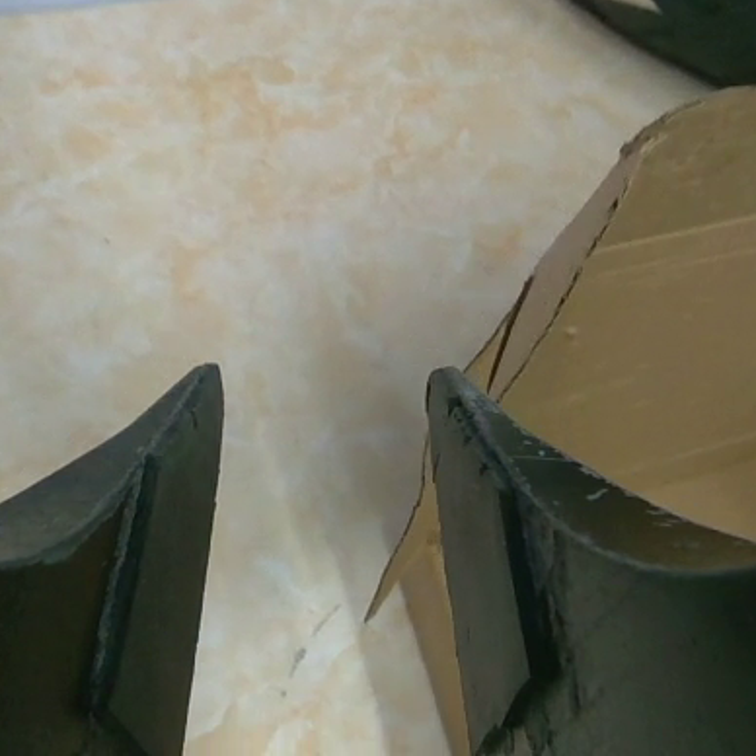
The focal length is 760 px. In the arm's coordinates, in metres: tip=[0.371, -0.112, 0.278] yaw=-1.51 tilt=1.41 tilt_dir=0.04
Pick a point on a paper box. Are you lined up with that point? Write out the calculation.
Paper box: at (719, 336)
Where the gripper would land if it went straight down: (275, 600)
Offset right in the image ≈ 0.148 m
Offset up in the image ≈ 0.065 m
Image right, in the arm's axes = (cos(yaw), sin(yaw)) = (cos(-1.51), sin(-1.51)) = (0.061, -0.998)
Image up, in the arm's axes = (-sin(yaw), cos(yaw)) = (0.998, 0.061)
Move = offset right × image right + offset up × image up = 0.148 × (0.061, -0.998) + 0.065 × (0.998, 0.061) = (0.074, -0.144) m
Goal = tip + move = (0.371, -0.112) + (0.074, -0.144) = (0.445, -0.256) m
Length of the move = √(0.074² + (-0.144)²) = 0.162 m
Lined up (within 0.02 m)? 0.162 ≥ 0.02, so no
